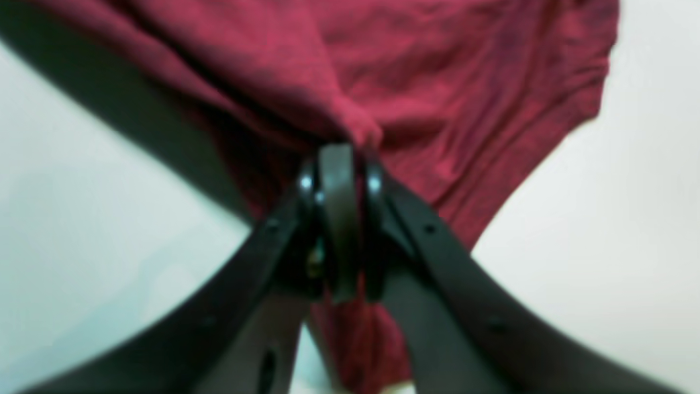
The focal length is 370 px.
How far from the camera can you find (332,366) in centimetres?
15.2

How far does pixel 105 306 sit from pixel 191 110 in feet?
0.276

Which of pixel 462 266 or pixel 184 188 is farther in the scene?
pixel 184 188

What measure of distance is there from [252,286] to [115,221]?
0.108m

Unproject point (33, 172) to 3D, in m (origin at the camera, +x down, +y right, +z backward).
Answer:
(-0.010, -0.123, -0.143)

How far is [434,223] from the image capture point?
84mm

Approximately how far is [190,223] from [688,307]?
244mm

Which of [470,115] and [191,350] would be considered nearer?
[191,350]

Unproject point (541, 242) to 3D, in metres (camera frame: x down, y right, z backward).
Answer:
(0.022, 0.092, -0.175)

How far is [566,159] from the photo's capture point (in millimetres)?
180

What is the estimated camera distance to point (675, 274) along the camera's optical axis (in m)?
0.185

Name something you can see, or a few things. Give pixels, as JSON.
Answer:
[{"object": "t-shirt", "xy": [434, 59]}]

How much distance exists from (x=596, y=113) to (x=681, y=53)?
72 mm

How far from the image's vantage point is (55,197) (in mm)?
142

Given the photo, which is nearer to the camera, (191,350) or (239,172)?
(191,350)

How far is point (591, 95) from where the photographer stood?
18.5 centimetres

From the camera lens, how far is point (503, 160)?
0.563 feet

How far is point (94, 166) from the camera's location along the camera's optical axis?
145 mm
